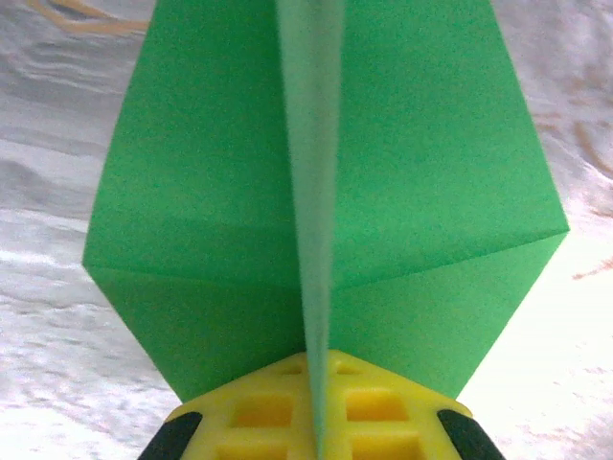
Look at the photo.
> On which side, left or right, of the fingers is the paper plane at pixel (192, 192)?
left
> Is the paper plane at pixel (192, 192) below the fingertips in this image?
no
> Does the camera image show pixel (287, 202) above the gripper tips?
yes
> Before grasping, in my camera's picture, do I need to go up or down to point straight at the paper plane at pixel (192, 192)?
up
